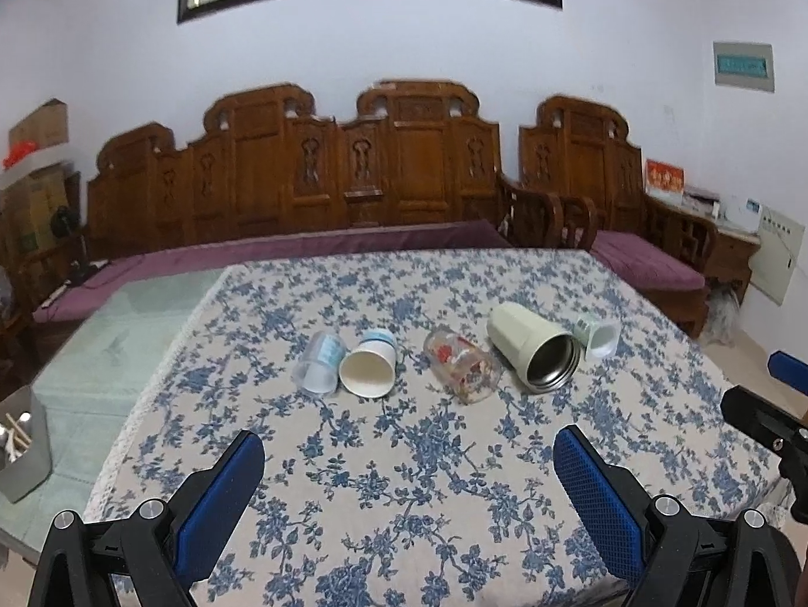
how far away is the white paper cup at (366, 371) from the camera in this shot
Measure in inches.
Around 17.7 inches.
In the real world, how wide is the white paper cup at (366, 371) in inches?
Around 2.7 inches.
